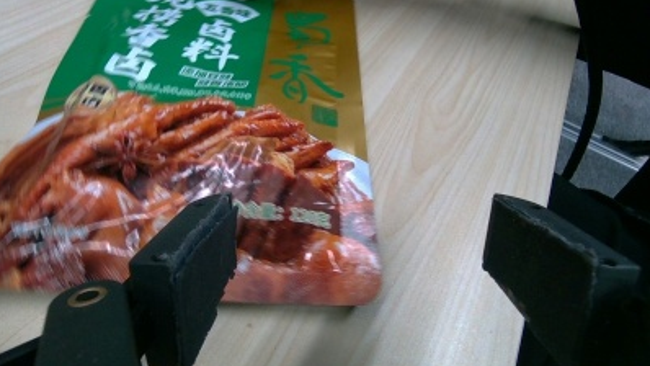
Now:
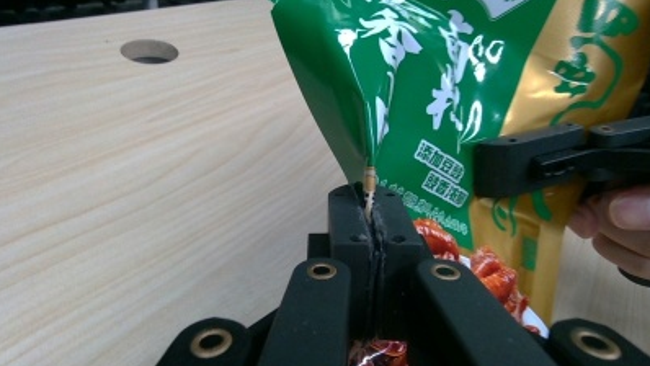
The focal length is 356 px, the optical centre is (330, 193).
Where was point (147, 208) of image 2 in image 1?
out of view
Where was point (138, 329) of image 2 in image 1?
[36, 38]
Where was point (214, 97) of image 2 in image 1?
out of view
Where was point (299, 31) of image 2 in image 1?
moved
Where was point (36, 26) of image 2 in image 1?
out of view
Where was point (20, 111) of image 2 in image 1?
out of view
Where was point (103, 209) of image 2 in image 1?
out of view
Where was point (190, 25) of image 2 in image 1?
out of view
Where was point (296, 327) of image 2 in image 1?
on the gripper
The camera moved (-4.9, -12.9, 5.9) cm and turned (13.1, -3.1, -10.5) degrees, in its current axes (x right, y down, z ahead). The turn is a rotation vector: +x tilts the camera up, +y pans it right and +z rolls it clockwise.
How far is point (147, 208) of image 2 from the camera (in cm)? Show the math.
Match in image 1: out of view, so can't triangulate
Estimated depth ≈ 21.0 cm
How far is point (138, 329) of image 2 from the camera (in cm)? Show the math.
Match in image 1: (36, 38)
Lens distortion: small
With the camera's turn undone = (36, 38) rotated by (-13.1, 3.1, 10.5) degrees = (110, 89)
Parallax in y = 89 - 329 = -240 px
Pixels from centre = 89 - 193 = -104 px
Depth = (focal length × move down - pixels from centre × move ahead) / parallax = (356 × (-12.9) - (-104) × 5.9) / (-240) = (-4592.4 - (-613.6)) / (-240) = -3978.8 / (-240) = 16.6 cm
